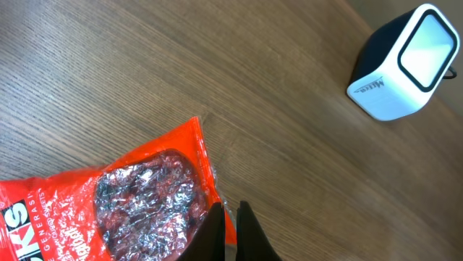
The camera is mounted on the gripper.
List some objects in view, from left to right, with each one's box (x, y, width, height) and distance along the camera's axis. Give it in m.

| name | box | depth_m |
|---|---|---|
| red snack bag | [0, 117, 221, 144] | 0.163 |
| white and black speaker | [347, 4, 112, 116] | 0.279 |

